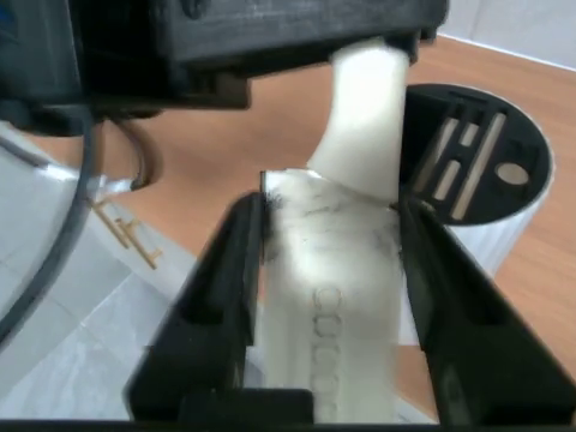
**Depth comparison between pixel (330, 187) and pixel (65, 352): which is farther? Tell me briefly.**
Pixel (65, 352), by depth.

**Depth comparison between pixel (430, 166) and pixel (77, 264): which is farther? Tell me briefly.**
Pixel (77, 264), by depth.

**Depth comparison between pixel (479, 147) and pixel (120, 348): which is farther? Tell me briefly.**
Pixel (120, 348), by depth.

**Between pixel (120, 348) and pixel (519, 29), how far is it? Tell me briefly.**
~52.3 in

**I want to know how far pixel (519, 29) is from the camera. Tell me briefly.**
22.9 in from the camera.

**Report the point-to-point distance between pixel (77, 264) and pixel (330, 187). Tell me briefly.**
About 47.8 in.

